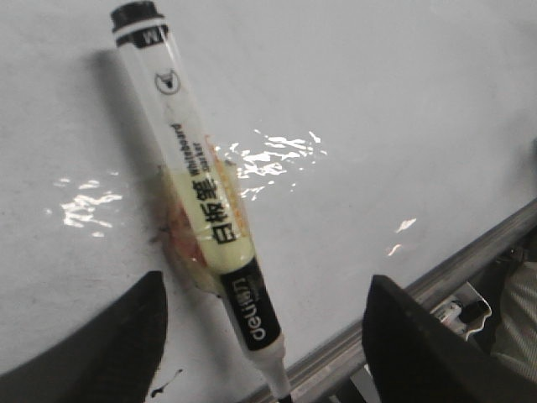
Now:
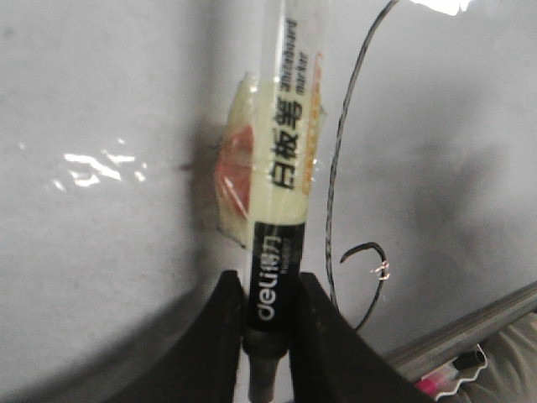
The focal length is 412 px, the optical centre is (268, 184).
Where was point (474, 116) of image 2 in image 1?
[400, 75]
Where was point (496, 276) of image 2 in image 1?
[462, 221]
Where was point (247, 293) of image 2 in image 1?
on the gripper
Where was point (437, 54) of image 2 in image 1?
[348, 25]
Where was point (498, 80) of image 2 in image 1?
[417, 37]
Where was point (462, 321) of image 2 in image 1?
[436, 269]
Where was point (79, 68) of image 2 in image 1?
out of view
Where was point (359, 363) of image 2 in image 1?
on the gripper
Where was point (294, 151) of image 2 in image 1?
moved
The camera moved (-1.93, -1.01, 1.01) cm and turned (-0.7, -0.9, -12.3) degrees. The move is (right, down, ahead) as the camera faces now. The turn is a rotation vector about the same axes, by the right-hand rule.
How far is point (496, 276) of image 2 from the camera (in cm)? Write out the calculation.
Same point in image 1: (462, 221)
Lens distortion: small
Without the rotation = (462, 221) rotated by (0.7, 0.9, 12.3) degrees = (458, 258)
Parallax in x = 458 - 496 = -38 px
Pixels from centre = 458 - 268 = 190 px
Depth = (focal length * move right - pixels from centre * move ahead) / parallax = (412 * (-1.93) - 190 * 1.01) / (-38) = (-795.16 - 191.9) / (-38) = -987.06 / (-38) = 26.0 cm
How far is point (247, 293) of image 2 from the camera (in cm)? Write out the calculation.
Same point in image 1: it moves with the camera, so can't triangulate
Depth by eye ≈ 10.2 cm
